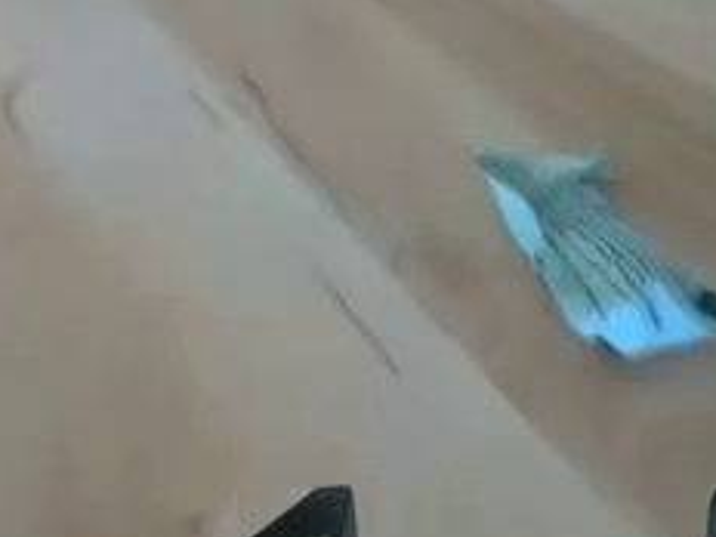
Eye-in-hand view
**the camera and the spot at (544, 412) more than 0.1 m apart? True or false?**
True

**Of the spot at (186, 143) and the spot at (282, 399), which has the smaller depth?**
The spot at (282, 399)

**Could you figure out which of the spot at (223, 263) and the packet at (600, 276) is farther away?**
The spot at (223, 263)

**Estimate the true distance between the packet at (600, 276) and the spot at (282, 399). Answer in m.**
~0.064 m

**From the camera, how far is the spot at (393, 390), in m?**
~0.183 m

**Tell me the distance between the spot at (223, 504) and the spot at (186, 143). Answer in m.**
~0.099 m

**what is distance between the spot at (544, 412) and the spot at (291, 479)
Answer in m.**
~0.047 m

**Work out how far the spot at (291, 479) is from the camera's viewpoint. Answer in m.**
~0.179 m

